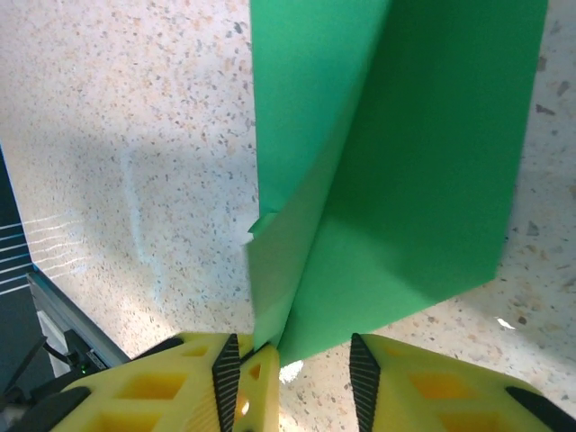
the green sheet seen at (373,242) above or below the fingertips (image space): above
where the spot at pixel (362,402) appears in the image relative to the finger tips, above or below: below
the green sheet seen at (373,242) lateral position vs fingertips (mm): right 26
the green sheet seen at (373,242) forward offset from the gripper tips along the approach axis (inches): 1.4
